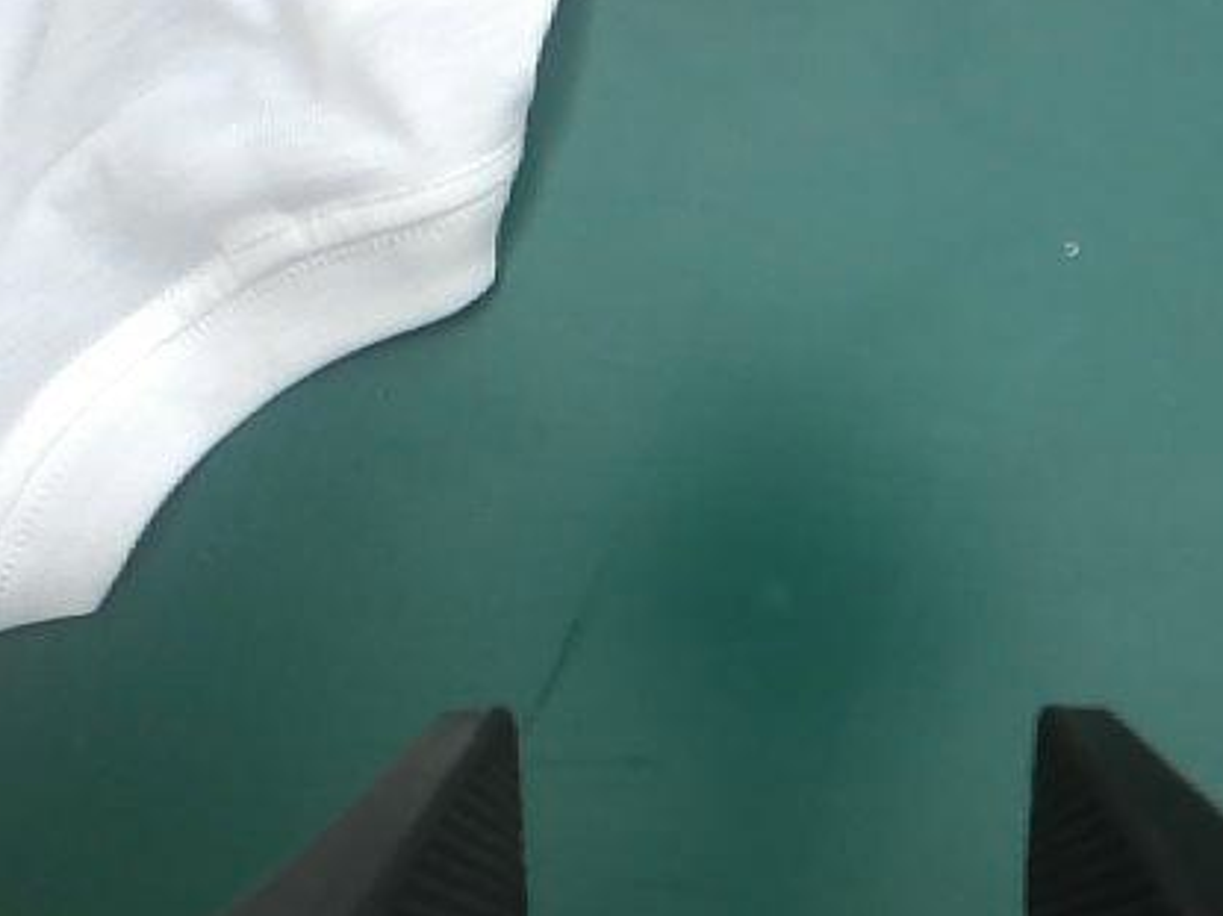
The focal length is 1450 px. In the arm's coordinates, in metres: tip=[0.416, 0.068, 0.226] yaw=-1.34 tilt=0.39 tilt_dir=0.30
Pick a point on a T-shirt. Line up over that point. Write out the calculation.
T-shirt: pixel (104, 181)
Spot straight below the gripper: (777, 630)
Error right in the image ≈ -0.116 m
Error up in the image ≈ 0.075 m
Image right, in the arm's axes = (cos(yaw), sin(yaw)) = (cos(-1.34), sin(-1.34)) = (0.229, -0.973)
Image up, in the arm's axes = (-sin(yaw), cos(yaw)) = (0.973, 0.229)
Move = error right × image right + error up × image up = -0.116 × (0.229, -0.973) + 0.075 × (0.973, 0.229) = (0.046, 0.130) m
Goal = tip + move = (0.416, 0.068) + (0.046, 0.130) = (0.462, 0.198) m
Distance to move = √(0.046² + 0.130²) = 0.138 m
Lined up to begin with (within 0.02 m)? 0.138 ≥ 0.02, so no
